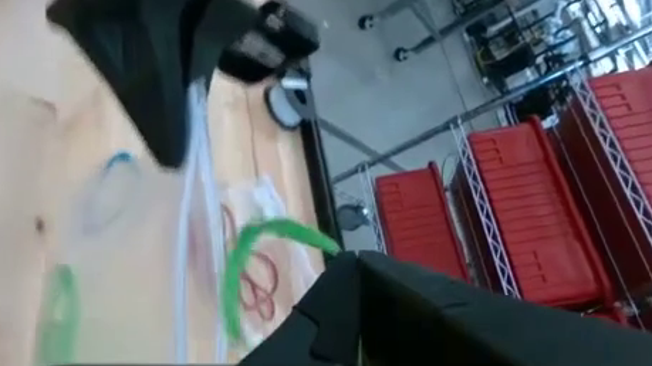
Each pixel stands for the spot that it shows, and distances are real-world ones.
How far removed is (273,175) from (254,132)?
0.178ft

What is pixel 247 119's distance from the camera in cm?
53.5

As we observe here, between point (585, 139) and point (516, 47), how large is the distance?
10.014 feet

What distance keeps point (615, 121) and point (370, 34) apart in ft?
8.663

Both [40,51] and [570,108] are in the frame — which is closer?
[40,51]

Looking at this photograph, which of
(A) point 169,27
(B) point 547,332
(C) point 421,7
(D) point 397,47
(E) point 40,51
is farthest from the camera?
(D) point 397,47

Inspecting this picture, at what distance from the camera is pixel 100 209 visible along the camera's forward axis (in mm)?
333

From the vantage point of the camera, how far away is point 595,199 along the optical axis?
122.2 centimetres

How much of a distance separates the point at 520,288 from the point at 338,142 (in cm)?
140.3

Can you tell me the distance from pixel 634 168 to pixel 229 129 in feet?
3.408

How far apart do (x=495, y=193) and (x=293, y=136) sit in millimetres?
869

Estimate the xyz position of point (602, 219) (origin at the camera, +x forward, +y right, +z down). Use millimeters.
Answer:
(1208, 716, 94)

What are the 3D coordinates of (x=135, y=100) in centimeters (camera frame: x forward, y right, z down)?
(17.7, -7.5, -3.2)

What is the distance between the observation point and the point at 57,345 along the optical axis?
0.895ft

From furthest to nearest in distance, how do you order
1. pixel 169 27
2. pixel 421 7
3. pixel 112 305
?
pixel 421 7
pixel 112 305
pixel 169 27

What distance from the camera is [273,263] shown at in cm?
46.7

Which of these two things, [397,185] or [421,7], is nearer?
[397,185]

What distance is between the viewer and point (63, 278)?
0.956 ft

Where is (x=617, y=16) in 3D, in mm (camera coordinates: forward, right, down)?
(3416, 2115, -1215)

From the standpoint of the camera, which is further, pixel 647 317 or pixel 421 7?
pixel 421 7

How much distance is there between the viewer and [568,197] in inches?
49.91

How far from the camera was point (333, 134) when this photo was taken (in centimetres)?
240.8

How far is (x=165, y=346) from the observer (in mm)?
332
